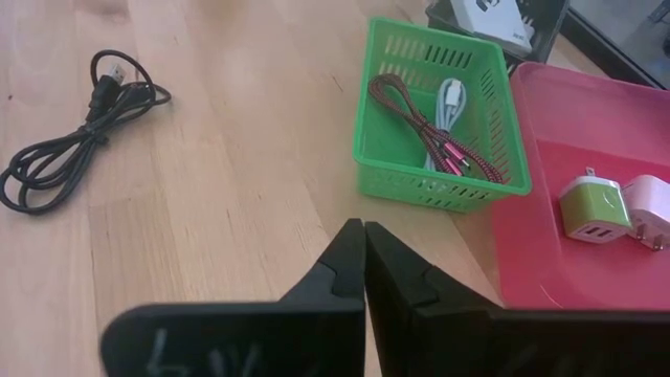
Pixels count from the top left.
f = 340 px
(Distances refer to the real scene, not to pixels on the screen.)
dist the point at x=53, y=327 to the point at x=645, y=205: 15.5 inches.
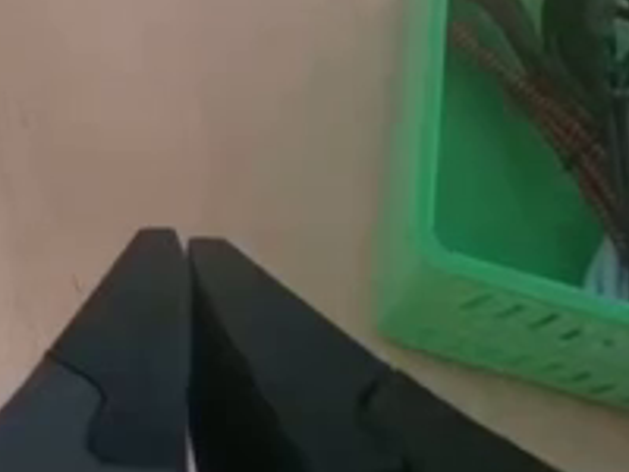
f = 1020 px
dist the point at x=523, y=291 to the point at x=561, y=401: 2.4 inches.
